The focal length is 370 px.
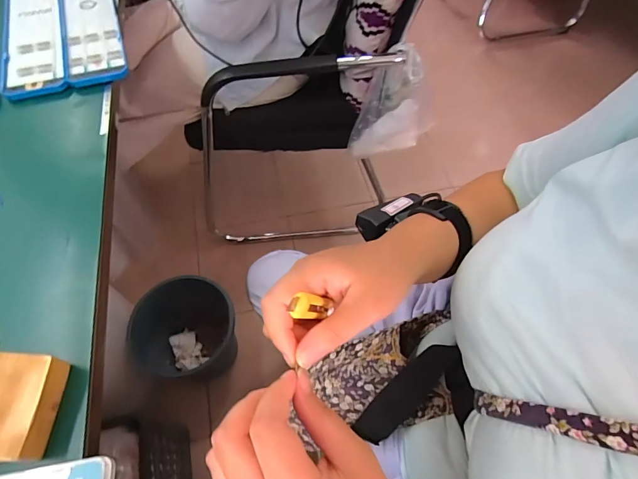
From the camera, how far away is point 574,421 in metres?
0.193

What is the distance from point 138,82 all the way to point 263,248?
1.851ft

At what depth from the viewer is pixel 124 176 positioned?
1082mm

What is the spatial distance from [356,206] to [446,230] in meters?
0.952

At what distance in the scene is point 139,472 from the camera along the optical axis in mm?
692

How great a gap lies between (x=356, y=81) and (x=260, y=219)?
0.586 metres

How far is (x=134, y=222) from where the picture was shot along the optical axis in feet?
3.690

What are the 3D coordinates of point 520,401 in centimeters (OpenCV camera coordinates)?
(12.3, 9.9, 22.8)

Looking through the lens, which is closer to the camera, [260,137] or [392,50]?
[392,50]

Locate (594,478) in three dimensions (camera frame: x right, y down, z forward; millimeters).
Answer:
(131, 114, 178)

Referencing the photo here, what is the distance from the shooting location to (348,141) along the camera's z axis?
2.974 ft

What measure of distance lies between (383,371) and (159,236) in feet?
3.316

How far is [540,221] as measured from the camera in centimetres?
24.2

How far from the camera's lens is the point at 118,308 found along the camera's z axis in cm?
89.3

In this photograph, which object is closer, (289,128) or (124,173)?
(289,128)

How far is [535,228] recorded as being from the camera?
0.799 ft

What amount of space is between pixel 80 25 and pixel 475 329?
74.7 centimetres

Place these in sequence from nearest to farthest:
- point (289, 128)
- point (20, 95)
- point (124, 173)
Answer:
1. point (20, 95)
2. point (289, 128)
3. point (124, 173)

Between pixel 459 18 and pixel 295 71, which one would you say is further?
pixel 459 18

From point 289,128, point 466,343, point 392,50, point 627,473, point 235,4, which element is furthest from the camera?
point 289,128

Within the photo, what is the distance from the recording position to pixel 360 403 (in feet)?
1.227

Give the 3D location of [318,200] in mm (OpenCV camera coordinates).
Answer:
(-3, -134, 1270)

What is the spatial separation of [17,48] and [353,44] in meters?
0.575
